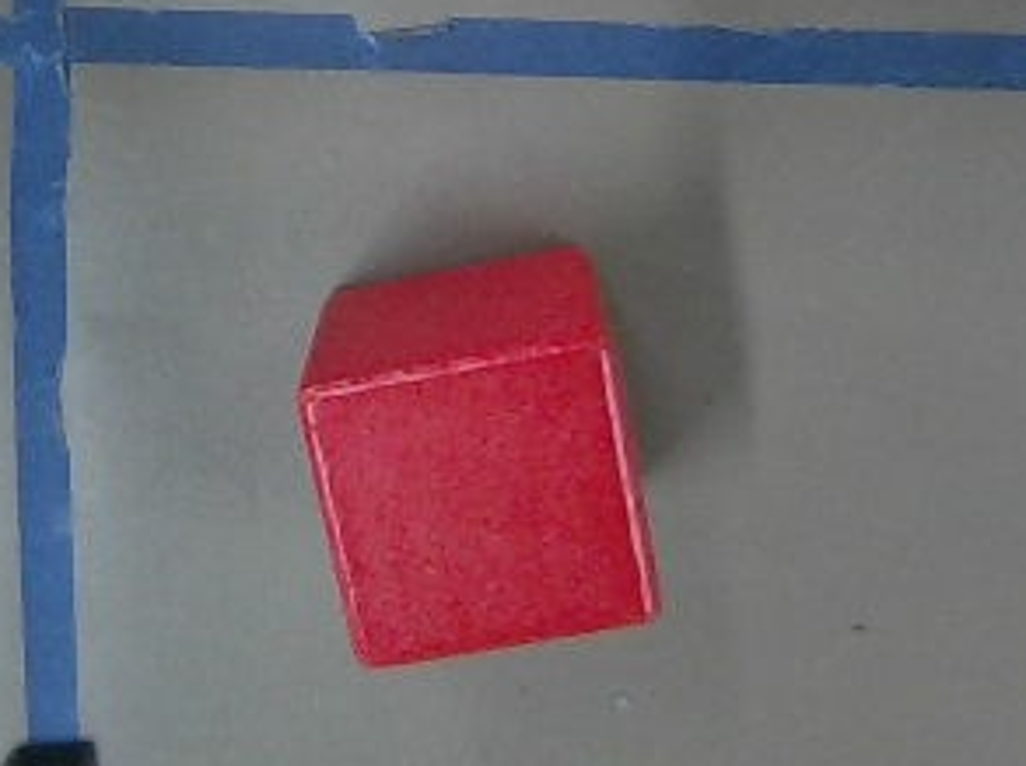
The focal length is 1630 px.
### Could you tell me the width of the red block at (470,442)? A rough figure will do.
5 cm

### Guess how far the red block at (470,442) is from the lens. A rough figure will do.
25 cm

